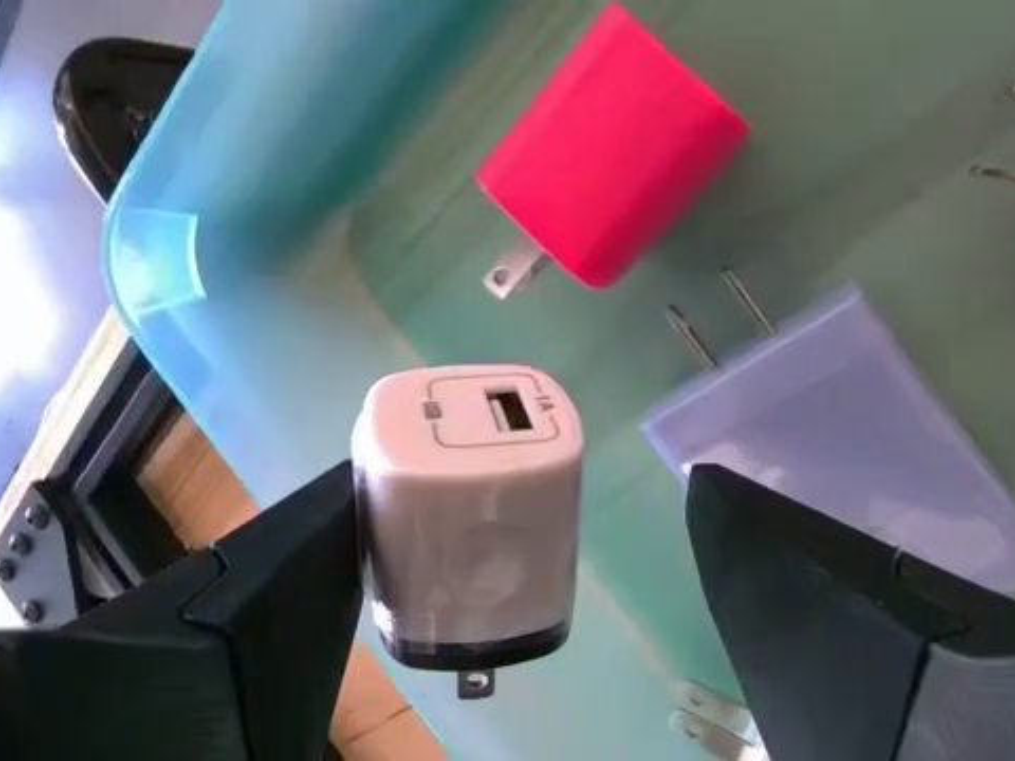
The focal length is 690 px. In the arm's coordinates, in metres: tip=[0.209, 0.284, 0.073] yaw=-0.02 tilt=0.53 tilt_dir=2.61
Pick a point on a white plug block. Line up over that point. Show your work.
White plug block: at (468, 508)
Spot straight below the gripper: (530, 506)
Error right in the image ≈ 0.002 m
Error up in the image ≈ 0.007 m
Image right, in the arm's axes = (cos(yaw), sin(yaw)) = (cos(-0.02), sin(-0.02)) = (1.000, -0.020)
Image up, in the arm's axes = (-sin(yaw), cos(yaw)) = (0.020, 1.000)
Move = error right * image right + error up * image up = 0.002 * (1.000, -0.020) + 0.007 * (0.020, 1.000) = (0.002, 0.007) m
Goal = tip + move = (0.209, 0.284) + (0.002, 0.007) = (0.211, 0.291) m
Length of the move = sqrt(0.002^2 + 0.007^2) = 0.007 m
Lined up before moving (within 0.02 m)? 0.007 < 0.02, so yes
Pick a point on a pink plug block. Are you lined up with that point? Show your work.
Pink plug block: at (618, 144)
Spot straight below the gripper: (530, 506)
Error right in the image ≈ 0.007 m
Error up in the image ≈ 0.060 m
Image right, in the arm's axes = (cos(yaw), sin(yaw)) = (cos(-0.02), sin(-0.02)) = (1.000, -0.020)
Image up, in the arm's axes = (-sin(yaw), cos(yaw)) = (0.020, 1.000)
Move = error right * image right + error up * image up = 0.007 * (1.000, -0.020) + 0.060 * (0.020, 1.000) = (0.008, 0.060) m
Goal = tip + move = (0.209, 0.284) + (0.008, 0.060) = (0.217, 0.344) m
Length of the move = sqrt(0.008^2 + 0.060^2) = 0.061 m
Lined up (within 0.02 m)? 0.061 >= 0.02, so no
